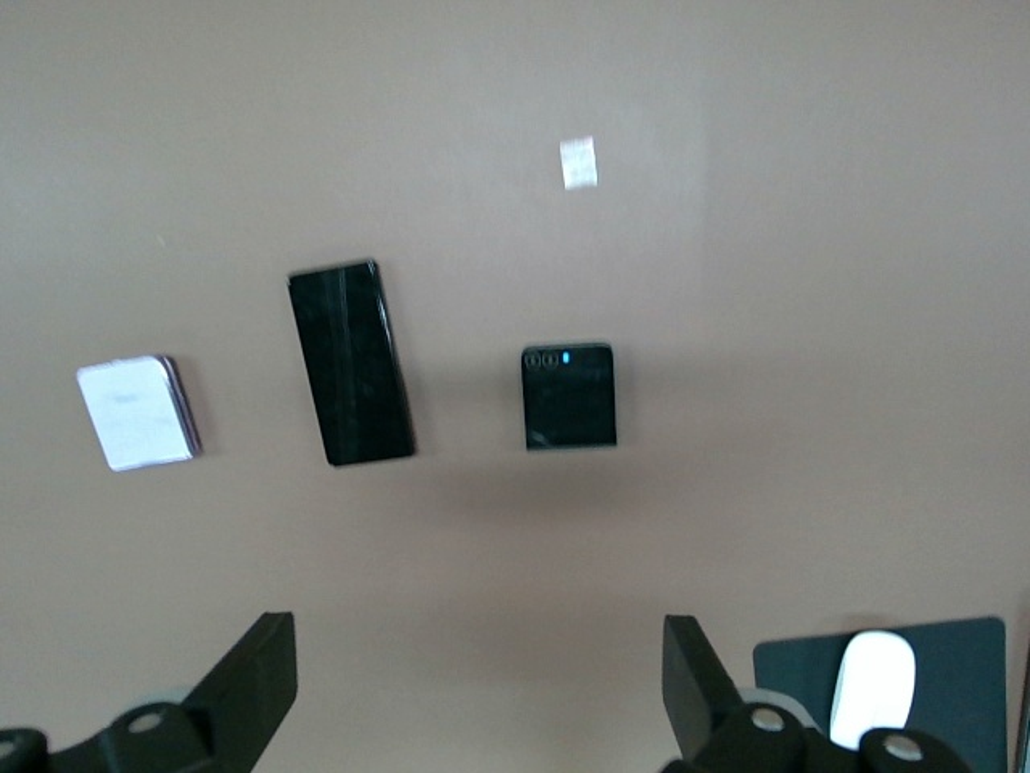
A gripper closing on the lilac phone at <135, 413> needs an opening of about 8.1 centimeters.
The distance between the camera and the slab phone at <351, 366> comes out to 48.9 centimeters.
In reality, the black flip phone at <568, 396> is 7.0 centimeters wide.
